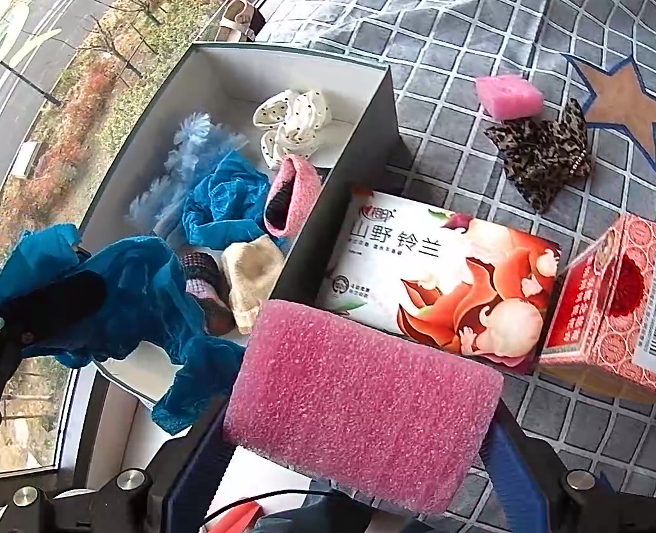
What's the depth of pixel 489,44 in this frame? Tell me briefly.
I'd estimate 0.354m.
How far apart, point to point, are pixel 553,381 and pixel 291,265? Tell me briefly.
Approximately 0.220m.
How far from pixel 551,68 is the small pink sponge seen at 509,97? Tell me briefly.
My estimate is 0.119m.
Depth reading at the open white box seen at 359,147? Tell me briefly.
Roughly 0.269m from the viewpoint.
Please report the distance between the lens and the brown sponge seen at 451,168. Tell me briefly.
No brown sponge in view, so I can't say.
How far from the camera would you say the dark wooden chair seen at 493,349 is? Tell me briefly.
I can't see the dark wooden chair here.
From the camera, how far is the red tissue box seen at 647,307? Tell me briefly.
0.133m.
